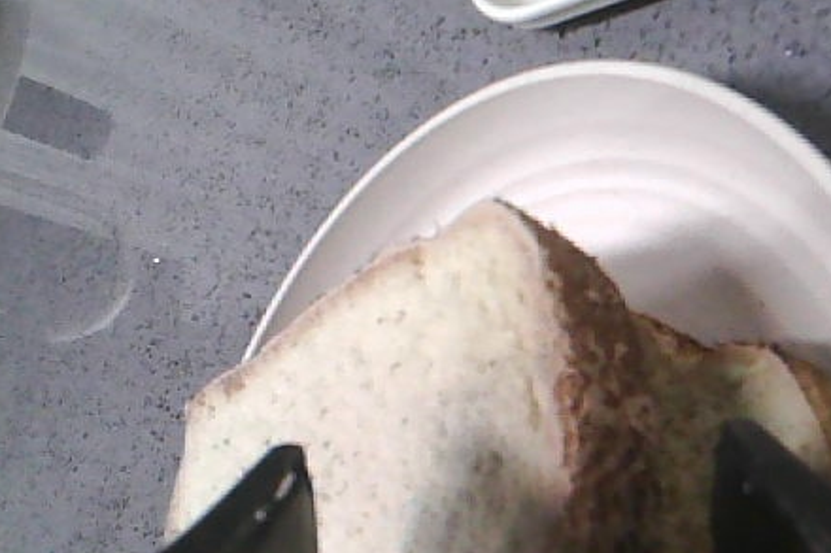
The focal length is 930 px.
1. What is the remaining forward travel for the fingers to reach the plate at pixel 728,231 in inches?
Around 2.2 inches
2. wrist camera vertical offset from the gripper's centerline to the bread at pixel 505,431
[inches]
Up by 0.2 inches
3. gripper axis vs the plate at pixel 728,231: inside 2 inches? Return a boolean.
True
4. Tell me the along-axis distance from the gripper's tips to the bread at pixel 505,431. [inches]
Around 0.3 inches
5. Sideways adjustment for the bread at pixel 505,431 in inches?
Left by 0.1 inches
